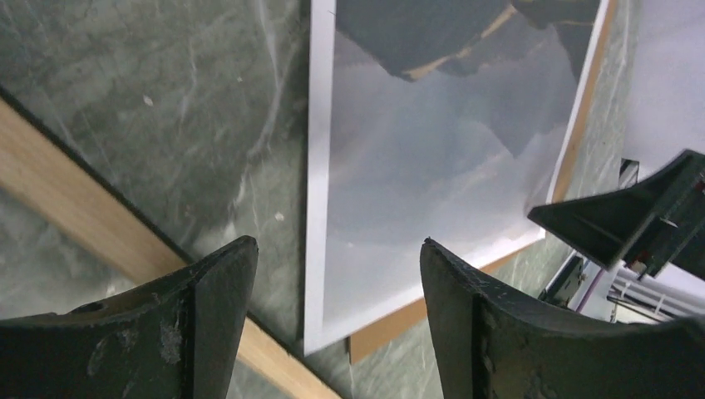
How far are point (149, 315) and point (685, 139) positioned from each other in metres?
0.642

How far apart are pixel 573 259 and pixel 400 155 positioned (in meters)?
0.407

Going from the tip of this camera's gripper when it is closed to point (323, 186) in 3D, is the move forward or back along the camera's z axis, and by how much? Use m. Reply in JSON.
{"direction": "forward", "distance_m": 0.033}

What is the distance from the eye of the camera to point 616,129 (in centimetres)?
44.8

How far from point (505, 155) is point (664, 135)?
374 millimetres

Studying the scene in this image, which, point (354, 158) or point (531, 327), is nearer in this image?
point (531, 327)

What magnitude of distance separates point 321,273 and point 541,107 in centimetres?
23.5

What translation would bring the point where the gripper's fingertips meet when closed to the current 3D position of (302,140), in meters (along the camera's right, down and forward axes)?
(-0.017, -0.046, 0.020)

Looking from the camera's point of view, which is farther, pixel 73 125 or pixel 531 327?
pixel 73 125

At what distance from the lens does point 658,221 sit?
0.263 meters

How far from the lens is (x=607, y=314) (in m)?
0.744

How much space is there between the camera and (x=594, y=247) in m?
0.288

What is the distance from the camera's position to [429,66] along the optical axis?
0.667 feet

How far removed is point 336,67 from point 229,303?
113 mm

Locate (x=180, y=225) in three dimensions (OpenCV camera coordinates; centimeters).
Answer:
(-6.9, 1.0, 14.5)

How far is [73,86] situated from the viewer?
111mm

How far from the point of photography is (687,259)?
0.874 feet

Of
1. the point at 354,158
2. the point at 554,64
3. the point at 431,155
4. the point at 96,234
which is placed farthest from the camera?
the point at 554,64

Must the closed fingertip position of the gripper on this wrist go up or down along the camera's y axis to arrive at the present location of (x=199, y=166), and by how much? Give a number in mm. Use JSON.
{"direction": "up", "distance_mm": 31}

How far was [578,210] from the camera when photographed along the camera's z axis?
0.980ft

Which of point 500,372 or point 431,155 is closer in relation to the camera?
point 500,372

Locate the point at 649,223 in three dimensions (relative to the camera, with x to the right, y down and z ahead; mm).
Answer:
(218, 16, 260)

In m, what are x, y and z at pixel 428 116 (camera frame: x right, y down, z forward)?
(0.046, -0.051, 0.215)

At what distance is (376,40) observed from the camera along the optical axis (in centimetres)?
17.6

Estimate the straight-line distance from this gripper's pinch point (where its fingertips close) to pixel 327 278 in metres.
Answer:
0.056

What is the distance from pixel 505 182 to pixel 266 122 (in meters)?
0.219

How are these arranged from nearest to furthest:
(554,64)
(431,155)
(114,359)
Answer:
1. (114,359)
2. (431,155)
3. (554,64)
